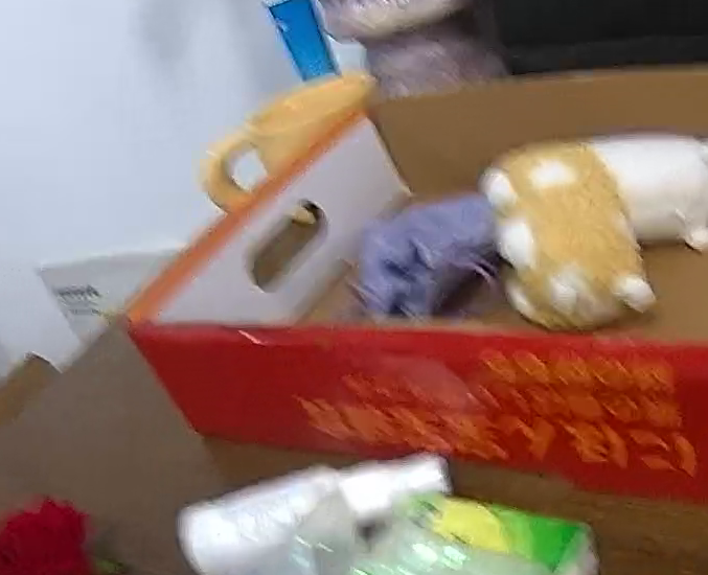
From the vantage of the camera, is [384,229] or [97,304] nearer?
[384,229]

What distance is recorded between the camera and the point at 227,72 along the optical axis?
84.5 centimetres

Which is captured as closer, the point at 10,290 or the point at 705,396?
the point at 705,396

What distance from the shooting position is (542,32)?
1.662 ft

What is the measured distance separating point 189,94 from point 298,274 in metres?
0.541

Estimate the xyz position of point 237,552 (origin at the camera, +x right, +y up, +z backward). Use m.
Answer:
(-0.042, -0.093, -0.264)

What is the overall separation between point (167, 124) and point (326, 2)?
41.5 centimetres

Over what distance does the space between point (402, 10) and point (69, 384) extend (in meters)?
0.352

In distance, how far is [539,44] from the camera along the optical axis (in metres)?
0.512

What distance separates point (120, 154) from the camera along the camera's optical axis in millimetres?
1023

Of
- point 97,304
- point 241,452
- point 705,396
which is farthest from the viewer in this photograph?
point 97,304

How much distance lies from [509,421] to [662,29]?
330mm

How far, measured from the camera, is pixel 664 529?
22.8cm

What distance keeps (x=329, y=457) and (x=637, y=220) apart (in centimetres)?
17.7

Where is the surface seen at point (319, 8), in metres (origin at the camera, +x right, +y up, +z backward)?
(-0.031, 0.238, -0.630)

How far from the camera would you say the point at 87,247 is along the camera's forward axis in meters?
1.204

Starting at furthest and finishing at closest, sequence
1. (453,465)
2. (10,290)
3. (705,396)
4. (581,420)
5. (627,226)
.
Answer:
(10,290) → (627,226) → (453,465) → (581,420) → (705,396)

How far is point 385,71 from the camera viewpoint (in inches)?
23.94

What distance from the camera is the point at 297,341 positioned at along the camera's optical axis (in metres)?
0.279

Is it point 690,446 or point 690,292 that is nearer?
point 690,446

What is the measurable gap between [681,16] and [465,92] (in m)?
0.150

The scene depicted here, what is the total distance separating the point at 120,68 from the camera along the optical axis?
924 millimetres

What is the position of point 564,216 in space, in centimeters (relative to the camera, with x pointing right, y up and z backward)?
(8.6, 3.1, -31.5)
